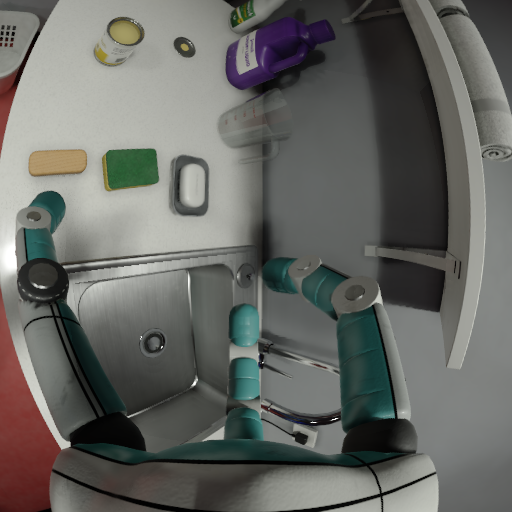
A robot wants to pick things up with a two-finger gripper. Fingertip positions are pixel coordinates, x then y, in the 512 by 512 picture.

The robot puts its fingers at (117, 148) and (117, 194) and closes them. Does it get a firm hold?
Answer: Yes

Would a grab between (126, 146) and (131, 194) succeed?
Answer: Yes

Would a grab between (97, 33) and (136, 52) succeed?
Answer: Yes

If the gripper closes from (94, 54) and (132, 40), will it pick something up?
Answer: No

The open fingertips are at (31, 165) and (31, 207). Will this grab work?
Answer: No

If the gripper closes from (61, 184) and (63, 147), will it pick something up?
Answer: Yes

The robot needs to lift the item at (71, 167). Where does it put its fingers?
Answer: [[56, 184], [57, 147]]

